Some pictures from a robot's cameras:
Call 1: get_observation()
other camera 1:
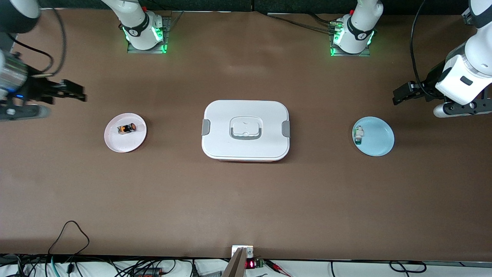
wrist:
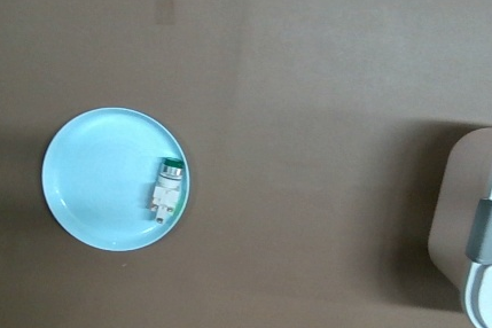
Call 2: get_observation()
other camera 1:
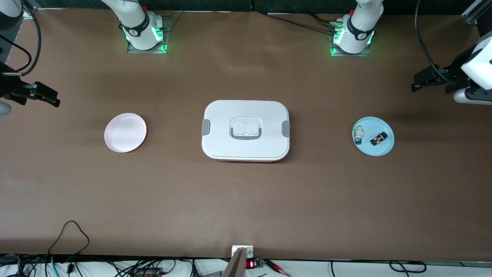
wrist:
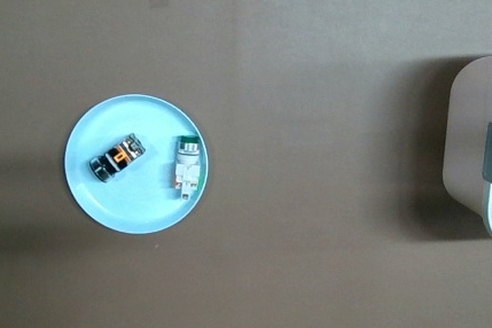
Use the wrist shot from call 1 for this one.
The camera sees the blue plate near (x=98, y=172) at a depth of 57.3 centimetres.
